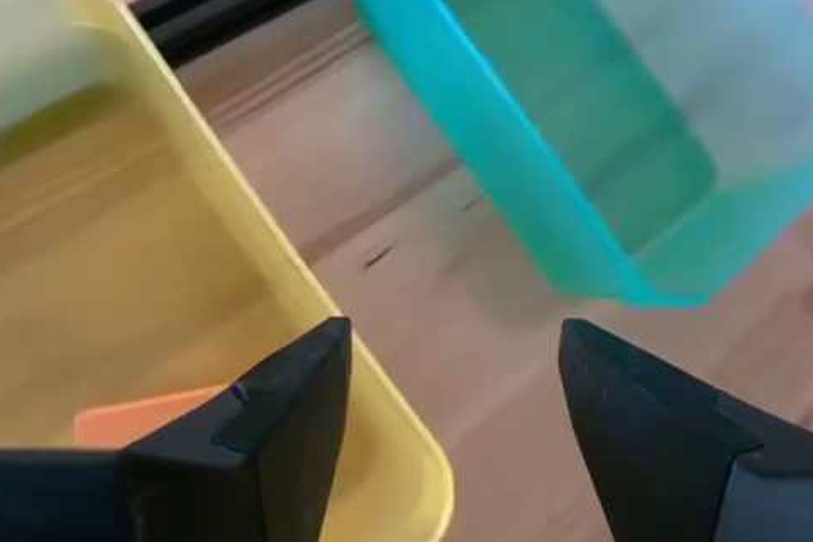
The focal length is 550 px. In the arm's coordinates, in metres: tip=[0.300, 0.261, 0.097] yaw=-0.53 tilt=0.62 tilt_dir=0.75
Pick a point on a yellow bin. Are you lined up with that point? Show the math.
Yellow bin: pixel (94, 280)
Where the gripper would land, going straight down: (388, 365)
Offset right in the image ≈ -0.106 m
Offset up in the image ≈ 0.029 m
Image right, in the arm's axes = (cos(yaw), sin(yaw)) = (cos(-0.53), sin(-0.53)) = (0.863, -0.506)
Image up, in the arm's axes = (-sin(yaw), cos(yaw)) = (0.506, 0.863)
Move = offset right × image right + offset up × image up = -0.106 × (0.863, -0.506) + 0.029 × (0.506, 0.863) = (-0.077, 0.079) m
Target = tip + move = (0.300, 0.261) + (-0.077, 0.079) = (0.223, 0.340) m
Distance to move = √((-0.077)² + 0.079²) = 0.110 m
Lined up (within 0.02 m)? 0.110 ≥ 0.02, so no
